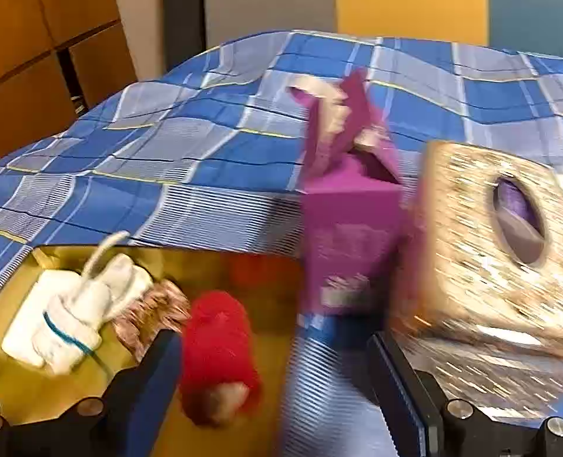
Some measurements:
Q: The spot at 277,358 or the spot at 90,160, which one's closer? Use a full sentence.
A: Measured from the camera, the closer of the spot at 90,160 and the spot at 277,358 is the spot at 277,358.
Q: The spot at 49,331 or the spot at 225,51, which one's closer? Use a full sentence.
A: Measured from the camera, the closer of the spot at 225,51 and the spot at 49,331 is the spot at 49,331.
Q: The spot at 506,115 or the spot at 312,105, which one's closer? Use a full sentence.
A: Measured from the camera, the closer of the spot at 312,105 and the spot at 506,115 is the spot at 312,105.
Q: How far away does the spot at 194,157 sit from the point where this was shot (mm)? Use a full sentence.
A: The spot at 194,157 sits 477 millimeters from the camera.
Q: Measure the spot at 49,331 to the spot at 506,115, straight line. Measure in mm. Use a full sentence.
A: The direct distance between the spot at 49,331 and the spot at 506,115 works out to 699 millimeters.
